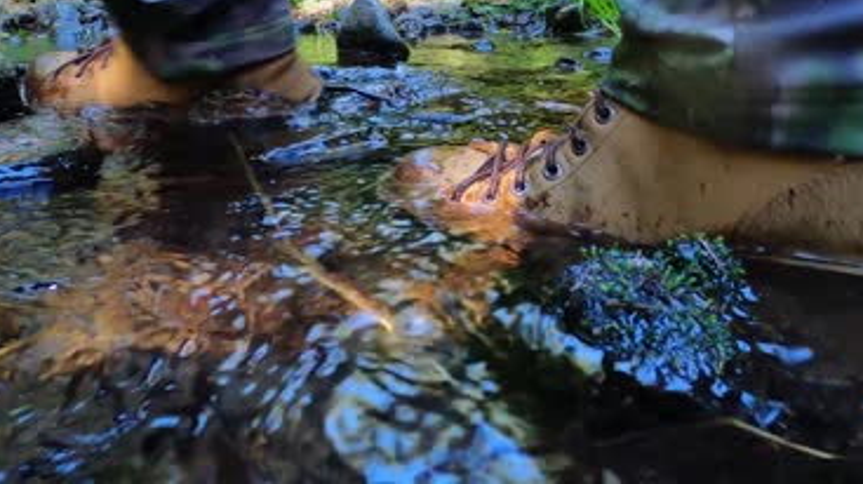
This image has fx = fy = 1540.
Give me the longest visible dimension of the tan leather boot at [144, 88]. (in cm) Tell me briefly.
Answer: Estimated 26.5 centimetres.
How wide is the twig in water at [311, 261] from the gripper's point of view, in cm? Tell me briefly.
Answer: Roughly 0.8 centimetres.
Tell me how far into the scene the submerged rock at [370, 34] sits, measured from the camera. (in cm) Tell me briefly.
Answer: Somewhere near 181.9 centimetres.
For my lab report, what is the width of the clump of green plant at [659, 308], in cm? Tell me briefly.
Answer: 10.5 centimetres, roughly.
Measured side to side, is the submerged rock at [370, 34] larger than 19 centimetres? Reply YES or NO.
Answer: NO
Who's closer to the camera, the tan leather boot at [144, 88] or the clump of green plant at [659, 308]? Answer in a sentence.
Answer: It looks like the clump of green plant is nearer.
